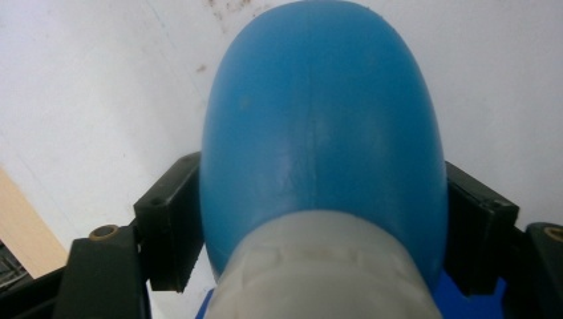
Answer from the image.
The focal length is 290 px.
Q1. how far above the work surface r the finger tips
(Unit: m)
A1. The tool tip's height over the work surface is 0.107 m.

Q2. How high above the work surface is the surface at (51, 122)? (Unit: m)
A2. The surface at (51, 122) is 0.000 m above the work surface.

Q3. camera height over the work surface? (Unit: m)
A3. The camera is 0.212 m above the work surface.

